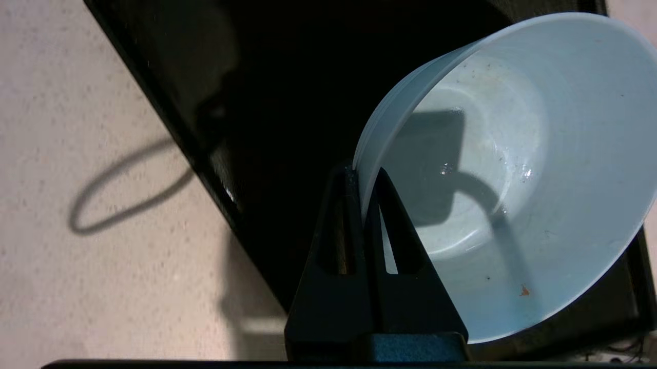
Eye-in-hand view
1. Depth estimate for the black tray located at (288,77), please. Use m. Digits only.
0.192
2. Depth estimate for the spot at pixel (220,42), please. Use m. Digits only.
0.185
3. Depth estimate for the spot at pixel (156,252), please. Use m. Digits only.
0.238
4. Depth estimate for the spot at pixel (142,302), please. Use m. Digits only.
0.253
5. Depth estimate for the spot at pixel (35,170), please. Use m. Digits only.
0.215
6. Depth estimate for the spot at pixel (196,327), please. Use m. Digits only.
0.262
